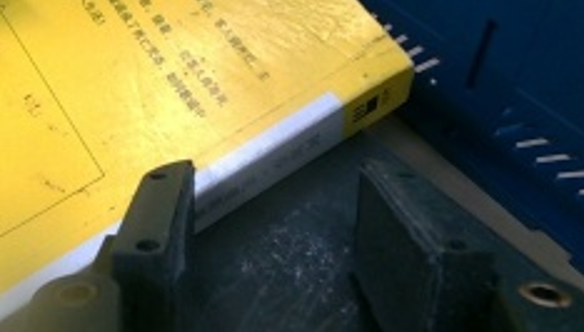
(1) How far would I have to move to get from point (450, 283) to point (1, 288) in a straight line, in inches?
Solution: 2.8 in
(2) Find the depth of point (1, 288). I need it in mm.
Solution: 87 mm
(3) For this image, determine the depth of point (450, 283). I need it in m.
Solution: 0.072 m
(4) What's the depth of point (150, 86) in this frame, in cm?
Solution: 10.4 cm
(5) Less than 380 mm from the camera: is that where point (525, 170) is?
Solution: yes
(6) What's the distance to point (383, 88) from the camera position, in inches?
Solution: 4.3 in
